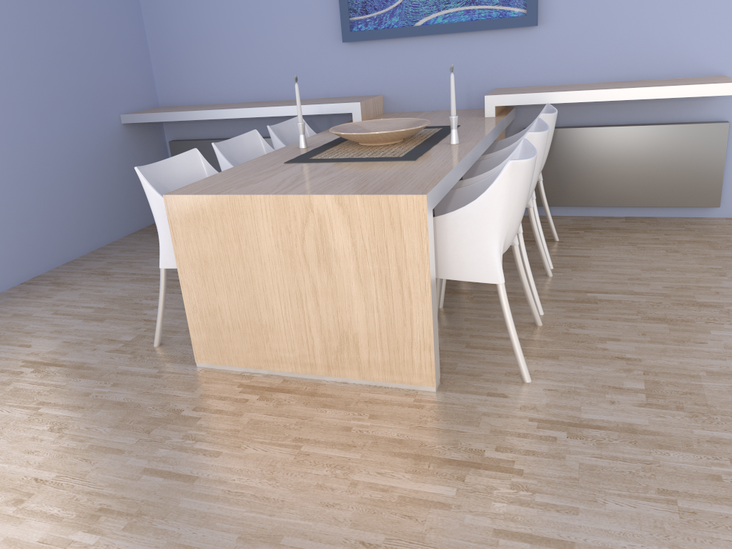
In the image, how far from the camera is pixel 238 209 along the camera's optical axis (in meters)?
2.26

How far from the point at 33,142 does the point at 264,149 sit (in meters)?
1.51

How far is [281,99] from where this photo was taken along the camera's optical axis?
180 inches

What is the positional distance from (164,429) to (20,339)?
1272 millimetres

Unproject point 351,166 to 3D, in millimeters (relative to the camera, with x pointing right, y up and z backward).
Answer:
(-60, 441, -2579)

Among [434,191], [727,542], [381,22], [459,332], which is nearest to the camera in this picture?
[727,542]

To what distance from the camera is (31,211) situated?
384 centimetres

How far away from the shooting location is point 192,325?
2521 millimetres

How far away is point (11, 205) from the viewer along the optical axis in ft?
12.2

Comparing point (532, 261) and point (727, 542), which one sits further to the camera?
point (532, 261)

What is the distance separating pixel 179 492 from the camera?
1850 mm

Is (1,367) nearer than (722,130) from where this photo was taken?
Yes

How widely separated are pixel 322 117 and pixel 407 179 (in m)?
2.45

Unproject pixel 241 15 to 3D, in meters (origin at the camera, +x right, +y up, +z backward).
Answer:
(-0.87, 1.82, -4.45)

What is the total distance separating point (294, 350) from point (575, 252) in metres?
1.86

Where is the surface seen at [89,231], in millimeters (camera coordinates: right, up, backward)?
(-1871, 293, -4292)

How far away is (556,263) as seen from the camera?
3377 mm

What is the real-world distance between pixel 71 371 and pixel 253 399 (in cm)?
88

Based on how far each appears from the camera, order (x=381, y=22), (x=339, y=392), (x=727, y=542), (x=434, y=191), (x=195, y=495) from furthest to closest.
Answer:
(x=381, y=22) > (x=339, y=392) > (x=434, y=191) > (x=195, y=495) > (x=727, y=542)

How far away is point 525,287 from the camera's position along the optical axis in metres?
2.63

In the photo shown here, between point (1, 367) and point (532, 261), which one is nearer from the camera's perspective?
point (1, 367)

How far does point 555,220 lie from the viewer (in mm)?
4117

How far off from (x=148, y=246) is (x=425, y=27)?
91.8 inches
